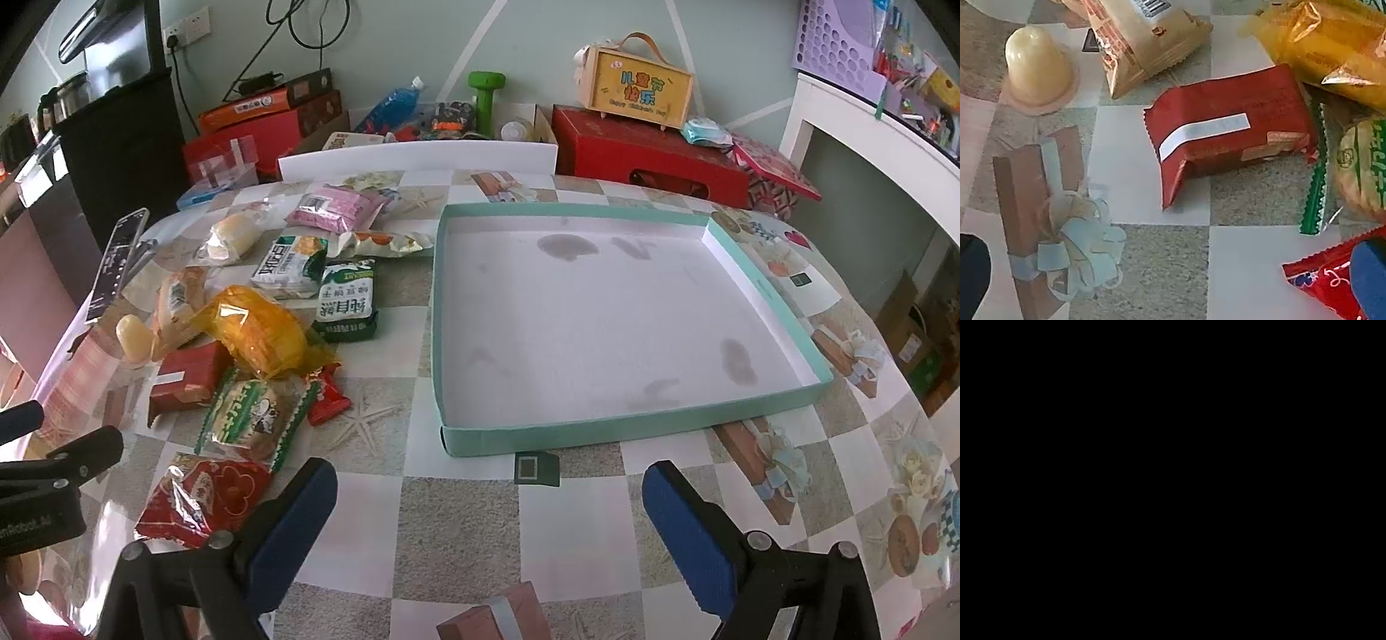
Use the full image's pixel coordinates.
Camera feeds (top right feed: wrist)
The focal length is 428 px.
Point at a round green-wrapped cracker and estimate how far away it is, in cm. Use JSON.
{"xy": [1385, 168], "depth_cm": 17.6}
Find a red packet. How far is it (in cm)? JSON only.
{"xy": [1229, 122], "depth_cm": 19.3}
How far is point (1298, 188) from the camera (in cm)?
19.7
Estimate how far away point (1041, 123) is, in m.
0.233
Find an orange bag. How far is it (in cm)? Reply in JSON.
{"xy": [1354, 49], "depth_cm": 18.5}
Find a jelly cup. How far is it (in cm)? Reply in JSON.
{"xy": [1037, 63], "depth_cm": 21.9}
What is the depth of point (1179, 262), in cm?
18.5
